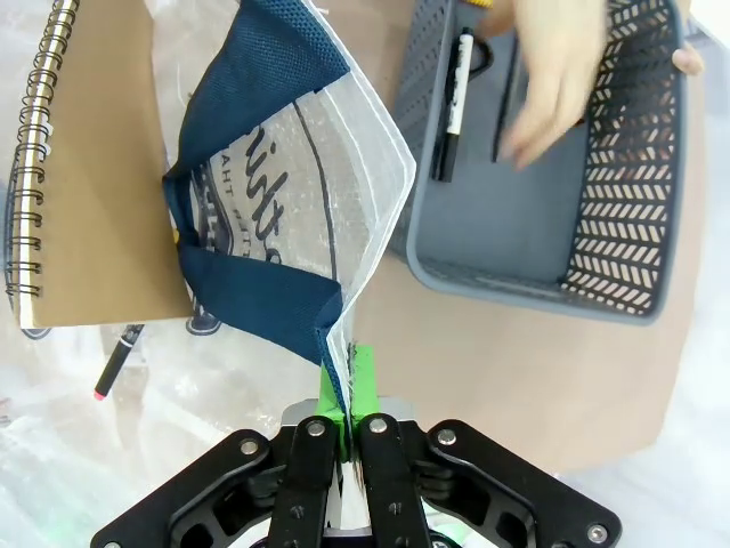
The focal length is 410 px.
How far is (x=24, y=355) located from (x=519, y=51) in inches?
22.40

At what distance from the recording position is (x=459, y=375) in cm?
38.4

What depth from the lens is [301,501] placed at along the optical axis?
7.4 cm

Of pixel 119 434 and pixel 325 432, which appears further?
pixel 119 434

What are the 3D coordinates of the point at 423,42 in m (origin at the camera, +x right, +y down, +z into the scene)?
(0.044, -0.183, 0.278)

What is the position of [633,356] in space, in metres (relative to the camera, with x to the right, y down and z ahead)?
(0.338, 0.094, 0.440)

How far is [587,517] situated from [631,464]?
1.944ft

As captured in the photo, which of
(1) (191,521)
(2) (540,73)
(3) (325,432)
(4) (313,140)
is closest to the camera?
(1) (191,521)

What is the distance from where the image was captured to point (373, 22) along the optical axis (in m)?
0.321

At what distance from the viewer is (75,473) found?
12.17 inches

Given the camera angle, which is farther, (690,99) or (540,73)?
(690,99)

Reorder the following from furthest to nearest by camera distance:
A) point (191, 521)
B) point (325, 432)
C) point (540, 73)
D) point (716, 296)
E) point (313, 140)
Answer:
point (716, 296) → point (540, 73) → point (313, 140) → point (325, 432) → point (191, 521)

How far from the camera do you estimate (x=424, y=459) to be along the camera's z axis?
94mm

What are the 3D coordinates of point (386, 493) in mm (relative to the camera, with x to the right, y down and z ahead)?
(4, 43, 77)

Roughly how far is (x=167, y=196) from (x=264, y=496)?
0.222 meters

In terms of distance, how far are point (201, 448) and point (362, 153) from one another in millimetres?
328

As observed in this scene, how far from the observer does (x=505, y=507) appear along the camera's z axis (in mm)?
77

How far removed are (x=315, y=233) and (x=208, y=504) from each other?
0.104 m

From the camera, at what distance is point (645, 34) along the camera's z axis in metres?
0.283

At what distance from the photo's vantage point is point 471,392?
39.1 centimetres

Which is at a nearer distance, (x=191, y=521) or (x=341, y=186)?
(x=191, y=521)

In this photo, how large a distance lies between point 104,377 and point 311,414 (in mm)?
299

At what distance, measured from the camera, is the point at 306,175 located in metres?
0.148
